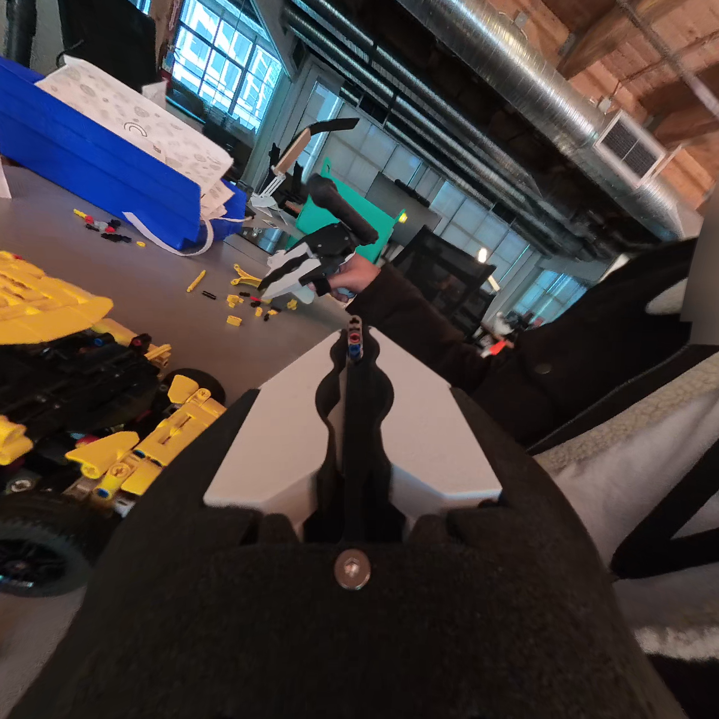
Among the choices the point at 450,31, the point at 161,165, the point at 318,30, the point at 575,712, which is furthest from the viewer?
the point at 318,30

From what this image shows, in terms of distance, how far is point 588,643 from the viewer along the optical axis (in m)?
0.042

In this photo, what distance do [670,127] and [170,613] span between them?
5.062 meters

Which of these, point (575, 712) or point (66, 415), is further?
point (66, 415)

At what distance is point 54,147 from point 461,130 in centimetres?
565.7

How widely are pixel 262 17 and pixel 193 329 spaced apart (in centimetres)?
637.9

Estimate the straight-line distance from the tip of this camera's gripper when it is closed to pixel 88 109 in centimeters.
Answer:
59.0

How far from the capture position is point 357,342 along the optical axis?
0.128 metres

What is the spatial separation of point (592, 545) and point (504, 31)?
4068 mm

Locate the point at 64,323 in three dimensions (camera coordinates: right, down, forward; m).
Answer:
(-0.134, -0.016, 0.138)

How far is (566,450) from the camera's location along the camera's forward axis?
0.282 metres

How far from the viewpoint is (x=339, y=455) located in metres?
0.276

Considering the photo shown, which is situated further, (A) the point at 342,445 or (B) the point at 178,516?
(A) the point at 342,445

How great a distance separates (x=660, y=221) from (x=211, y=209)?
15.828 ft

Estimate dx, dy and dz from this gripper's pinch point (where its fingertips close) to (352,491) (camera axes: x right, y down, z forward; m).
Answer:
(-0.006, 0.118, 0.084)

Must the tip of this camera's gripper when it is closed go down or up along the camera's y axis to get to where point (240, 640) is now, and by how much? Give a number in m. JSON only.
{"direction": "down", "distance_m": 0.054}

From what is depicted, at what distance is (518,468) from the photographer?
7.1 centimetres

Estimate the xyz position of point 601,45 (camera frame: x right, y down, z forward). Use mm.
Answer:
(2066, -2677, 2575)

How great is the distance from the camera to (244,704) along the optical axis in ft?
0.122

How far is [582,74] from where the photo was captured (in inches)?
126.04

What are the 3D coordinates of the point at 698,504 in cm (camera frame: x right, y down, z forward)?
(22.3, 9.5, 19.8)

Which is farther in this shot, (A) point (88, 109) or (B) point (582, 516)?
(A) point (88, 109)

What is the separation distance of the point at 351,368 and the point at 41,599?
0.338m

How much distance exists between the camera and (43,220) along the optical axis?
32.5cm

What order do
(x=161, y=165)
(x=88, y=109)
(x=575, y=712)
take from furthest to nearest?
(x=88, y=109) → (x=161, y=165) → (x=575, y=712)

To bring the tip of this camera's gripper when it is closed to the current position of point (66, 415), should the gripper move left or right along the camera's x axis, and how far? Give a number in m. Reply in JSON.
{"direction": "left", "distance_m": 0.125}

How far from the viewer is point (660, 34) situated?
2577mm
